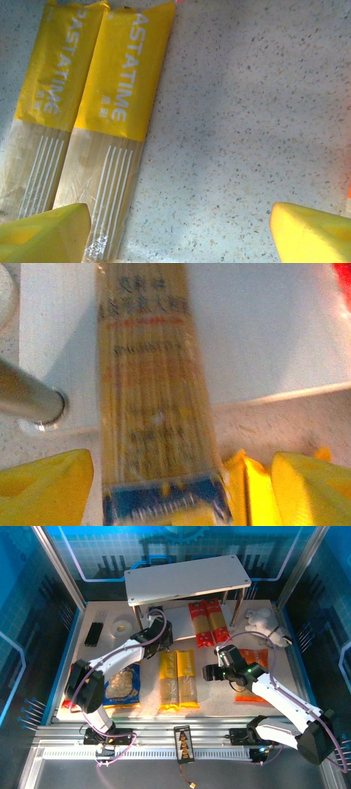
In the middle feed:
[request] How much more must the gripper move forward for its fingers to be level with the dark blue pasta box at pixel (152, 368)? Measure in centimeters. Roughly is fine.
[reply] About 8 centimeters, forward only.
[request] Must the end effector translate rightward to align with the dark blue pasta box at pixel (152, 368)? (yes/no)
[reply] no
